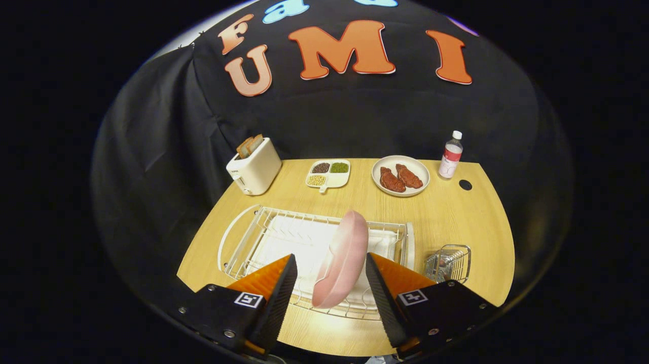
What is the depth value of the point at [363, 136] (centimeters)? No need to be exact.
Approximately 60 centimeters
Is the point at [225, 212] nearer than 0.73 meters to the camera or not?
Yes
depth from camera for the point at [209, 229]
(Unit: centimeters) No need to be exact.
Approximately 49 centimeters
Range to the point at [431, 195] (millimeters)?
Approximately 432 millimeters
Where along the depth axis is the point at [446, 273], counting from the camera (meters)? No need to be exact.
Approximately 0.24 meters
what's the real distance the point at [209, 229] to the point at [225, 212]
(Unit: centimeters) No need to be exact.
Approximately 10 centimeters
